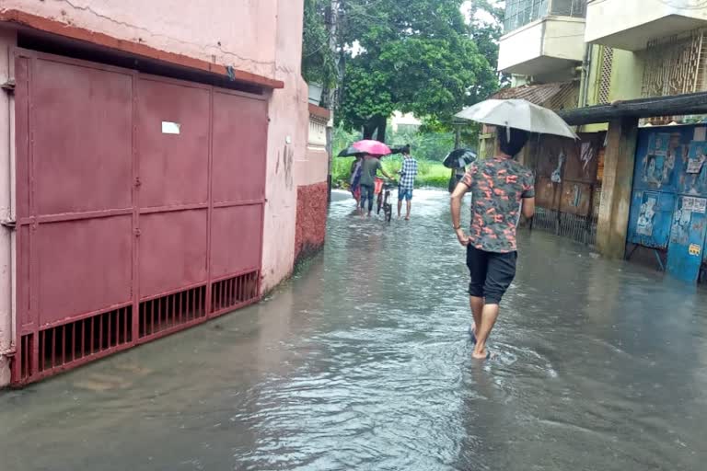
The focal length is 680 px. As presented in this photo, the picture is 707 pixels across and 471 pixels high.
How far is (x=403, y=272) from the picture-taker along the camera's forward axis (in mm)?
10180

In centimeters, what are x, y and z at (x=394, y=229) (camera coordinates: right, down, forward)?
(95, -14, 1578)

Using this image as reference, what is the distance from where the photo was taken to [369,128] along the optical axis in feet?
91.2

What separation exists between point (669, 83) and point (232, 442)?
1153 cm

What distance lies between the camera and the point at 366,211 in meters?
19.6

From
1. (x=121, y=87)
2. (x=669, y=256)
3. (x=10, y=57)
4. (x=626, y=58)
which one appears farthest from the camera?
(x=626, y=58)

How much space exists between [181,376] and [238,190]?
8.10 ft

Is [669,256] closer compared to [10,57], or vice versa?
[10,57]

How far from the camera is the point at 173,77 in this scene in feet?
19.8

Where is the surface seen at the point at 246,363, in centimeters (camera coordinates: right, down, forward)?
(-88, 105, 555)

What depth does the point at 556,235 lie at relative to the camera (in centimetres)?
1600

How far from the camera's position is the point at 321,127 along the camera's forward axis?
37.4 ft

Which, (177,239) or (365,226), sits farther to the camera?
(365,226)

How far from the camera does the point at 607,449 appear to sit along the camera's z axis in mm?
4188

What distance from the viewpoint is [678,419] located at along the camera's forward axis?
4738mm

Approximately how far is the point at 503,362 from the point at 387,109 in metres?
21.0

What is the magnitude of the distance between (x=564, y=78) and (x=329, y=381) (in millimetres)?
15478

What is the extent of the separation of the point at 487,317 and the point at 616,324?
97.5 inches

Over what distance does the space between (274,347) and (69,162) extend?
2355 millimetres

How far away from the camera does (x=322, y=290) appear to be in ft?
28.2

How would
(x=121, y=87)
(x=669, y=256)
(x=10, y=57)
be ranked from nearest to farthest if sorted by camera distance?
(x=10, y=57), (x=121, y=87), (x=669, y=256)

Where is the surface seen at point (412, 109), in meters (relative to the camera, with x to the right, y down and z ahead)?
(2.34, -5.00, 26.83)

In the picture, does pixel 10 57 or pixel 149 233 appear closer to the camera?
pixel 10 57
